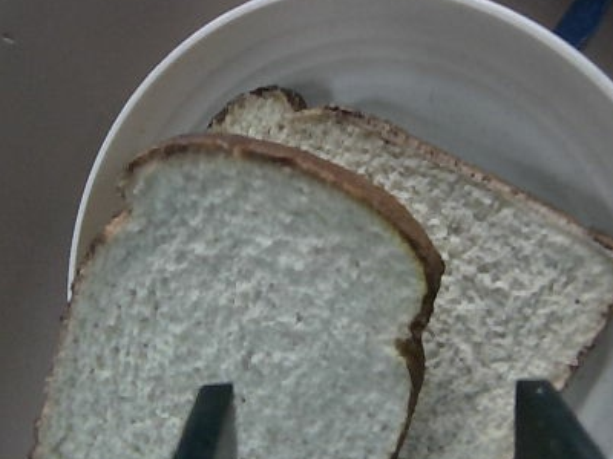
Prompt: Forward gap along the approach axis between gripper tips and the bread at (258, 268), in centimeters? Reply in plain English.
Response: The gripper's remaining advance to be level with the bread at (258, 268) is 2.9 centimeters.

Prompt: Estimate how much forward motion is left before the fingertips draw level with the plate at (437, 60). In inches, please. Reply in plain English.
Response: Ignoring sideways offset, the plate at (437, 60) is ahead of the fingertips along the approach axis by 2.0 inches.

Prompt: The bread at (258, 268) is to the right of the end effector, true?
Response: no

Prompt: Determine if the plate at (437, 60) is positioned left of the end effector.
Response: no

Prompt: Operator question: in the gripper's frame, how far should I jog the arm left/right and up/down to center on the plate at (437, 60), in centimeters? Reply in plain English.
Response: The sideways and vertical offset from the gripper's axis to the plate at (437, 60) is 2.1 centimeters to the right and 8.3 centimeters up.

